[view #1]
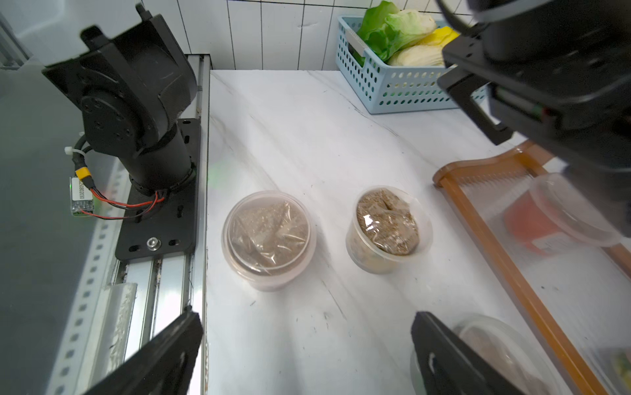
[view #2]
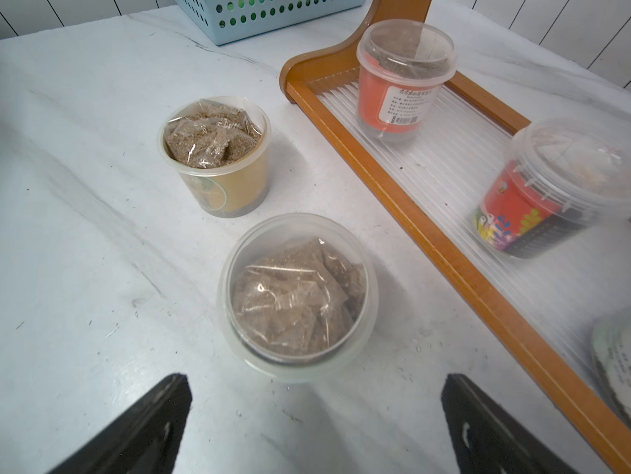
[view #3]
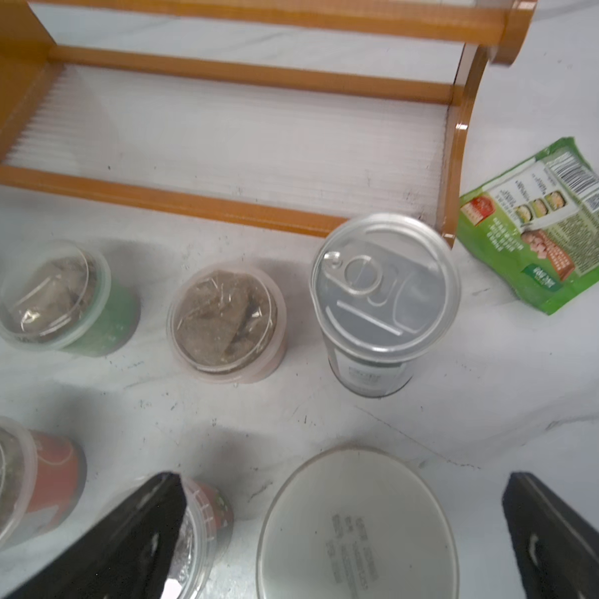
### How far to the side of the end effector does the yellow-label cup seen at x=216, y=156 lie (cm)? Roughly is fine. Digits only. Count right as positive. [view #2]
-7

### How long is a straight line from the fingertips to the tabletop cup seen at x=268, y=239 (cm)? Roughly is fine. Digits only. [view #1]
10

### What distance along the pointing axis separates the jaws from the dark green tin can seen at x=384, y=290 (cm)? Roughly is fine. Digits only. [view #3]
9

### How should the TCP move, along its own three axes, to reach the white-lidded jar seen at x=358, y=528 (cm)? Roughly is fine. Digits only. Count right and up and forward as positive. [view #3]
+0, -5, +2

